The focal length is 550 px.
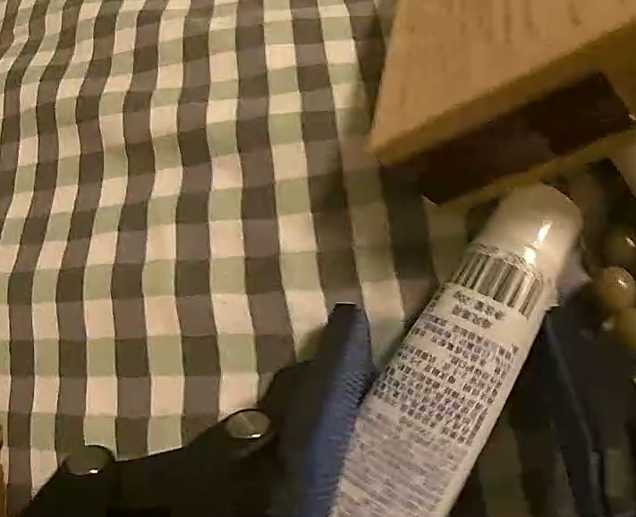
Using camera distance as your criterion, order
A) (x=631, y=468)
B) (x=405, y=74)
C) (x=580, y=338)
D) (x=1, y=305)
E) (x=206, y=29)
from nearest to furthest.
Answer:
(x=631, y=468) → (x=580, y=338) → (x=405, y=74) → (x=1, y=305) → (x=206, y=29)

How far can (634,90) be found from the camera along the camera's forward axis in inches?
3.34

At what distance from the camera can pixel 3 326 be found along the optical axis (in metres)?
0.14

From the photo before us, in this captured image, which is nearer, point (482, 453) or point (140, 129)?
point (482, 453)

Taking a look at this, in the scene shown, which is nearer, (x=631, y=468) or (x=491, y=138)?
(x=631, y=468)

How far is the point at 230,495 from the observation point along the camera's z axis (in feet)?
0.24

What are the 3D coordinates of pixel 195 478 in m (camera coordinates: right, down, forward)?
(-0.019, 0.032, 0.076)

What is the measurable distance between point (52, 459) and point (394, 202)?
11.2cm

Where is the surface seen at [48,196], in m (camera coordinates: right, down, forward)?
(-0.086, -0.016, 0.159)

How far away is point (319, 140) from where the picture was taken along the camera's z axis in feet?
0.48

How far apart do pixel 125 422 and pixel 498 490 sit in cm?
8.6

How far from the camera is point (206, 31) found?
0.17m

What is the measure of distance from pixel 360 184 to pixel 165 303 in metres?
0.06

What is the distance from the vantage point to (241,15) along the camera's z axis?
17.3 cm

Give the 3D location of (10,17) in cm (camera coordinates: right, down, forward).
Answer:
(-14.2, -9.6, 19.9)

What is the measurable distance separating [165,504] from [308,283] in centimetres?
6.9

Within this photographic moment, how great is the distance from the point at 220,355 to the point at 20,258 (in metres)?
0.07

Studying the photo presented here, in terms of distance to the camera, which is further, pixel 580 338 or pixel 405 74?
pixel 405 74

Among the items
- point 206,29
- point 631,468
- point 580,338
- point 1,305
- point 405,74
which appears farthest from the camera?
point 206,29

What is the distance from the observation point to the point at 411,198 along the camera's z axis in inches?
5.36

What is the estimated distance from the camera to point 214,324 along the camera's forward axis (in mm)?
132

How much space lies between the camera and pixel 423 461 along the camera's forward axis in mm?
95
